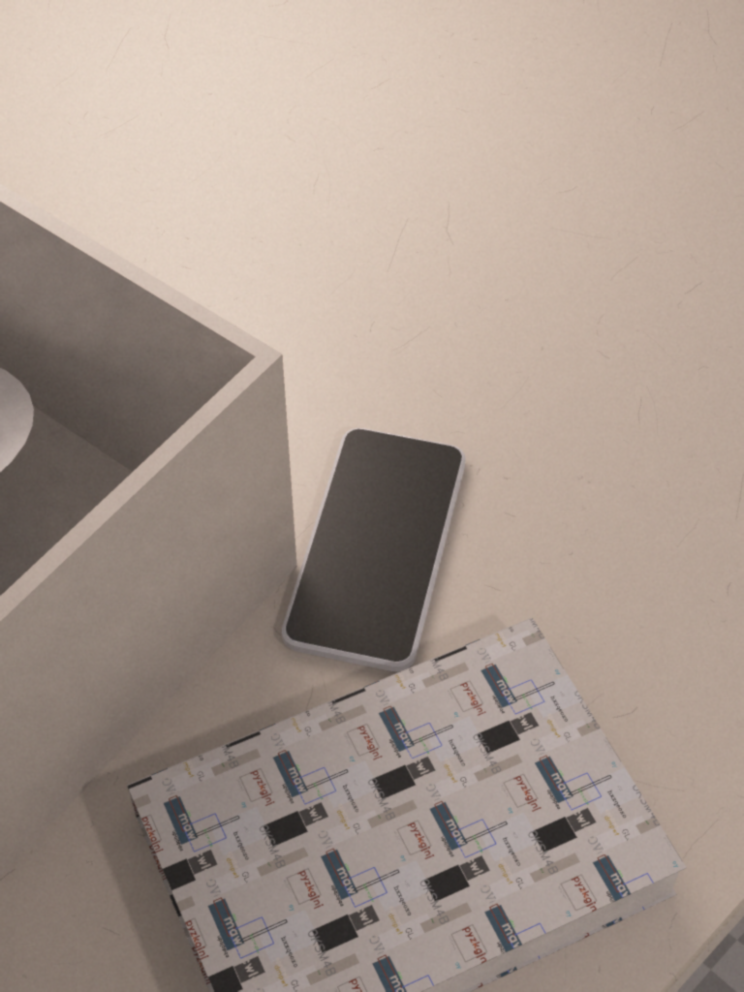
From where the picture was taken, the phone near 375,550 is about 34.2 in away.
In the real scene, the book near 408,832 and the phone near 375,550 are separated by 6.7 in, point to point.
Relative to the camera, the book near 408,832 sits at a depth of 29.6 in.
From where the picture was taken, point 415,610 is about 33.4 in away.
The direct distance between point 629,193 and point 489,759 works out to 16.5 in.
